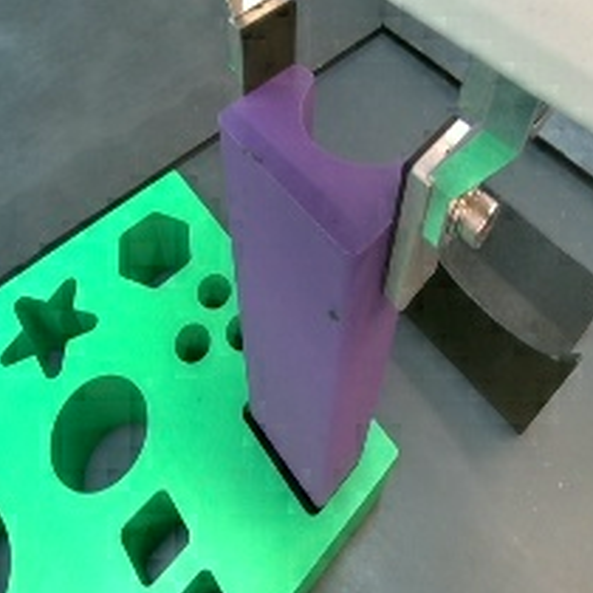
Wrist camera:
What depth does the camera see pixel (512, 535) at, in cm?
27.4cm
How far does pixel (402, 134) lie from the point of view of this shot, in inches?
17.6in
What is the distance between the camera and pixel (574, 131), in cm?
42.3cm
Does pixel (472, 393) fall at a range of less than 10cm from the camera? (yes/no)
No
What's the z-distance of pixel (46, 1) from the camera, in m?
0.349m
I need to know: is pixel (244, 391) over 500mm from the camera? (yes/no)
No
